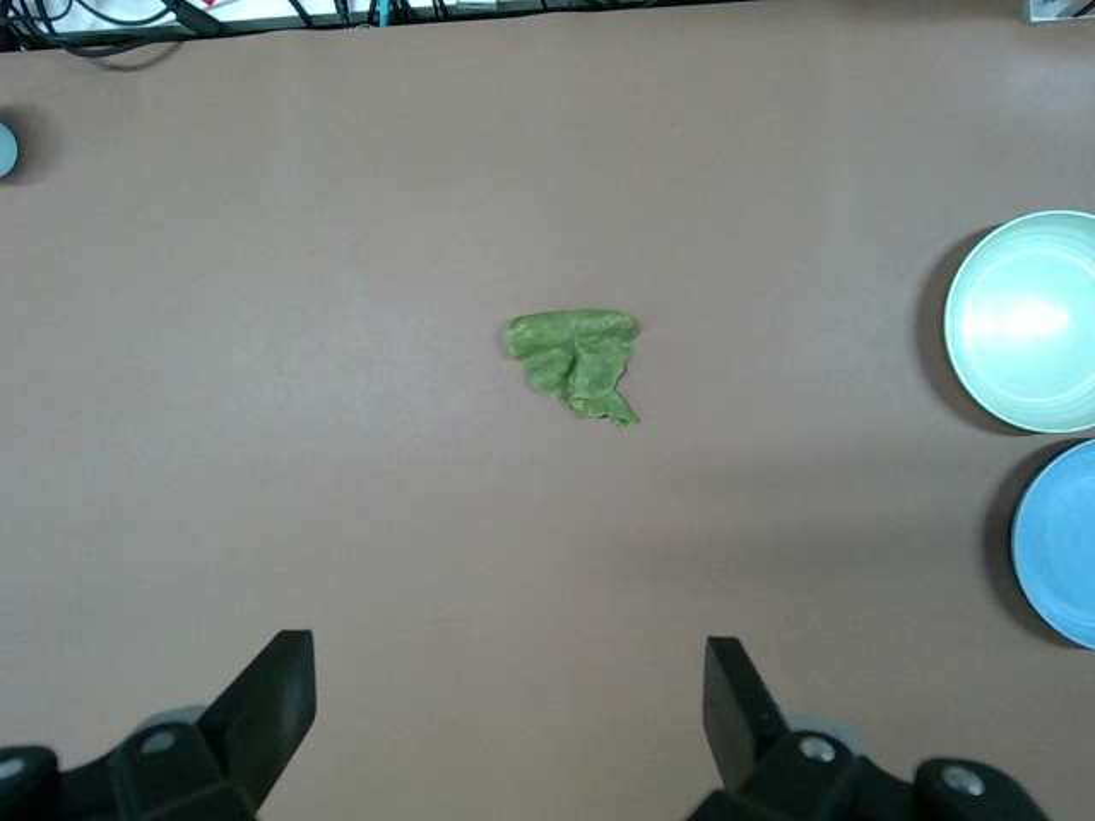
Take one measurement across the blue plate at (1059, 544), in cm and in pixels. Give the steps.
Real size ≈ 15.1 cm
Edge pixels: (1053, 460), (1053, 628)
Size in the image = 628 − 460 = 168 px
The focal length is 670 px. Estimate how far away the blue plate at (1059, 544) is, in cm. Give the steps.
Depth = focal length × real size ÷ size in the image = 670 × 15.1 ÷ 168 = 60.2 cm
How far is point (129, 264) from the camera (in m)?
0.63
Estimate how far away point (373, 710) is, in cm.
62.6
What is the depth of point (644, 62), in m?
0.62
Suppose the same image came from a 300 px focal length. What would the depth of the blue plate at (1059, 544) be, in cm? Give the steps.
Depth = focal length × real size ÷ size in the image = 300 × 15.1 ÷ 168 = 27.0 cm
